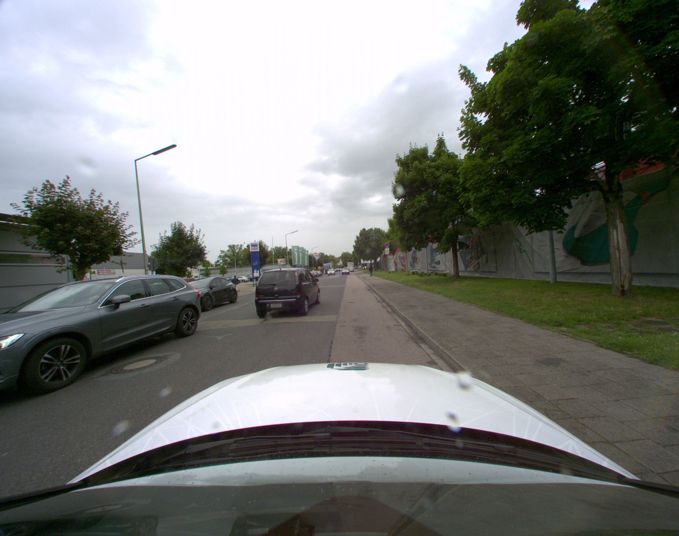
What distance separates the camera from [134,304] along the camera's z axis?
4.99 m

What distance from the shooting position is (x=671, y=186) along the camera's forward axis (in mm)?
6892

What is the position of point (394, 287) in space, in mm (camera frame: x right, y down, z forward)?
(3191, 1305, 16166)

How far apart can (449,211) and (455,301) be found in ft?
22.0

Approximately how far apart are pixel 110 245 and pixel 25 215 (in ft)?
9.57

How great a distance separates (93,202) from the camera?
12.7m

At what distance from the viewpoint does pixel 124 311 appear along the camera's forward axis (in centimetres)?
479

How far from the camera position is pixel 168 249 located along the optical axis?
21.4 meters

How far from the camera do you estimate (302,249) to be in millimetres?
56199

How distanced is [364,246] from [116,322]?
5455cm

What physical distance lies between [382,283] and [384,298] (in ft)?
29.1

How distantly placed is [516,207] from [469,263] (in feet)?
40.4

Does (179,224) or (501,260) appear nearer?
(501,260)

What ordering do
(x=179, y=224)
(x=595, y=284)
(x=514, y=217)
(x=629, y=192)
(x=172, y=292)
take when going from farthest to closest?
(x=179, y=224)
(x=595, y=284)
(x=629, y=192)
(x=514, y=217)
(x=172, y=292)

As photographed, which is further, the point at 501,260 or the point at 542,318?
the point at 501,260

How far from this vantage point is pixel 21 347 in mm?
3349

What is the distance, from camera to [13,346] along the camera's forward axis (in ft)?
11.0

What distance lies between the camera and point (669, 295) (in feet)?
20.1

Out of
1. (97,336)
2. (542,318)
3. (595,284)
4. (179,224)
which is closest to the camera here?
(97,336)

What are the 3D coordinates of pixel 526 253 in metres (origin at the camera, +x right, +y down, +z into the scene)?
(9.22, -0.67, 12.83)

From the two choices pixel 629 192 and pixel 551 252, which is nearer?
pixel 629 192

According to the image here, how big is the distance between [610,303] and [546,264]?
6612 millimetres

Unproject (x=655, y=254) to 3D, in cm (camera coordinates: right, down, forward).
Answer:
(906, -34, 741)
